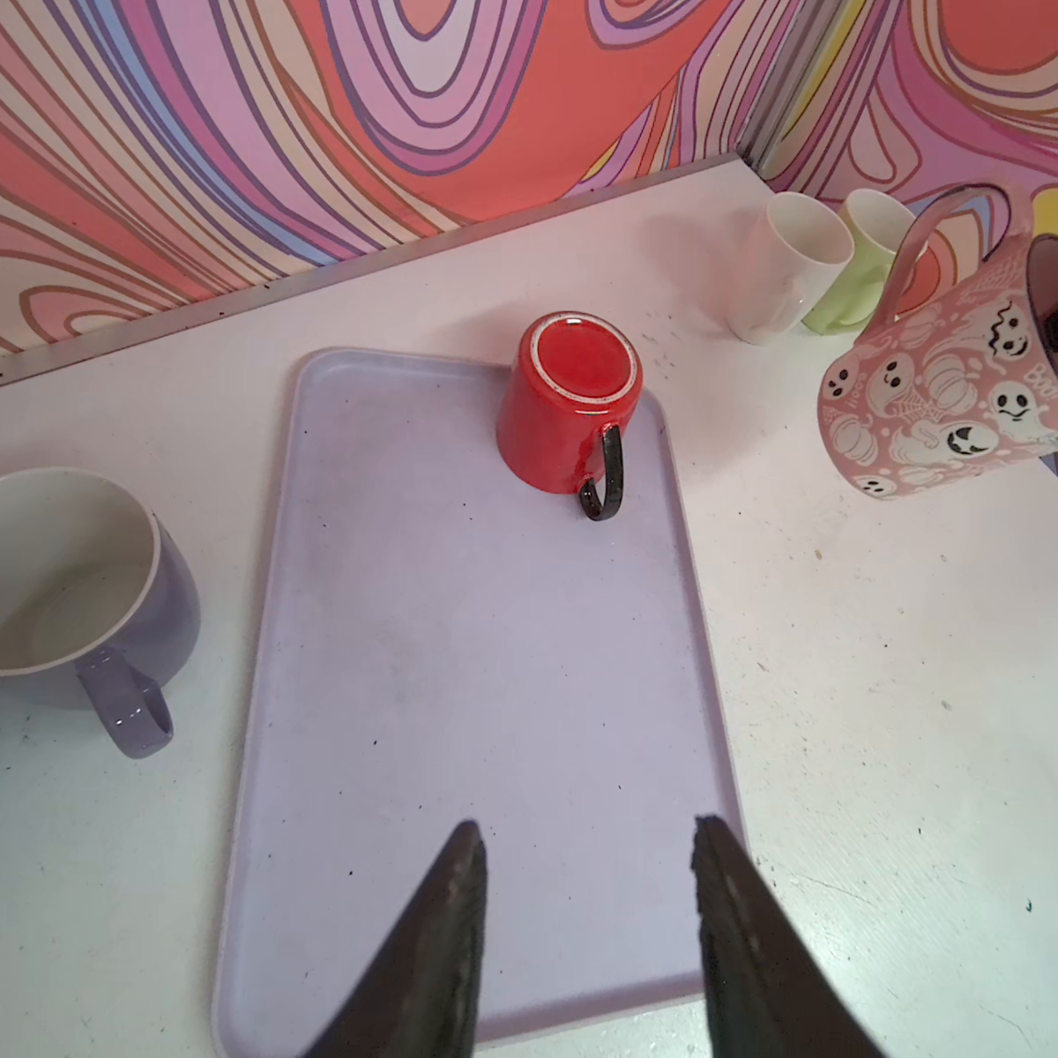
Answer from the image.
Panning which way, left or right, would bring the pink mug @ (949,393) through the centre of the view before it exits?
Right.
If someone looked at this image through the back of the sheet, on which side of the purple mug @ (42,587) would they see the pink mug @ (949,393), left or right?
Left.
